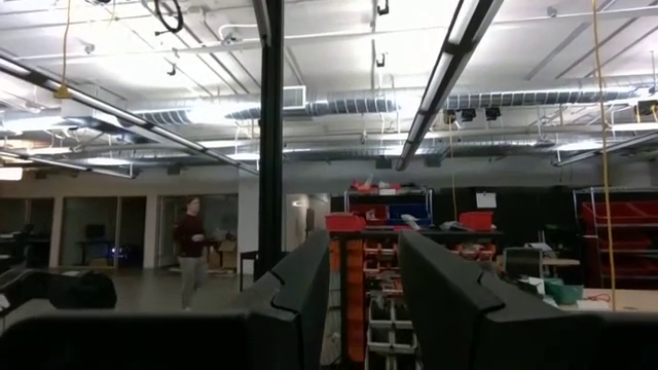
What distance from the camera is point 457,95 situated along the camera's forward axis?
362.3 centimetres

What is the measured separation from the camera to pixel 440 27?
116.73 inches

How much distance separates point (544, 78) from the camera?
3791 mm

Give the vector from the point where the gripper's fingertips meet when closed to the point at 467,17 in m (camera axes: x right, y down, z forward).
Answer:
(0.696, -0.889, 1.584)

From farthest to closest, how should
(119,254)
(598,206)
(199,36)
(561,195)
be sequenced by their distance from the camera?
1. (119,254)
2. (561,195)
3. (598,206)
4. (199,36)

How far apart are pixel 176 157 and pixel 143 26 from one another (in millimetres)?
2599

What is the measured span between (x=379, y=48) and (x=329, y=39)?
0.580m

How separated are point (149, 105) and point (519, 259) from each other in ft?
15.268

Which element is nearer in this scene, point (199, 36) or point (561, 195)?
point (199, 36)

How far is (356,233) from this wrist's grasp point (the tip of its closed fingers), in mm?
2407

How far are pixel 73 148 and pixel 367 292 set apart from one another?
5.111 metres

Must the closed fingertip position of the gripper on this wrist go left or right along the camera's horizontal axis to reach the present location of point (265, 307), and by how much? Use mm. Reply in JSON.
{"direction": "left", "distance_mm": 22}

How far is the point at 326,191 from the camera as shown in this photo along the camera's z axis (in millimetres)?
5218

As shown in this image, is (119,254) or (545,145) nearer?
(545,145)

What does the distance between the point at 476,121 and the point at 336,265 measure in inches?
130.90

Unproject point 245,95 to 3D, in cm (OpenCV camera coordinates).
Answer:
(-102.2, -109.2, 394.7)

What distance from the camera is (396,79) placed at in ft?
12.694

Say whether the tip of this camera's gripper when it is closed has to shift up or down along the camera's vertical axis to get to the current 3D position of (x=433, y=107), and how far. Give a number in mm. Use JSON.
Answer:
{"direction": "up", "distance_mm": 701}

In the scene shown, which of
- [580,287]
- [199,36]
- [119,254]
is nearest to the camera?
[580,287]

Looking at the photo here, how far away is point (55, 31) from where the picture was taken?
9.828 ft

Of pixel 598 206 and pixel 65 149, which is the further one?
pixel 65 149

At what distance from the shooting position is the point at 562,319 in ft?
0.128

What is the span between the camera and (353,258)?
2.495 meters

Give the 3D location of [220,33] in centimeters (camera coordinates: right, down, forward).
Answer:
(-102.6, -142.5, 305.8)

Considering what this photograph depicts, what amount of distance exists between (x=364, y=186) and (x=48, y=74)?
135.59 inches

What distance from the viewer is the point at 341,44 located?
330.7 centimetres

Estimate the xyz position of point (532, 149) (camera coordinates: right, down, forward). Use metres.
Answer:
(2.944, -0.537, 4.794)
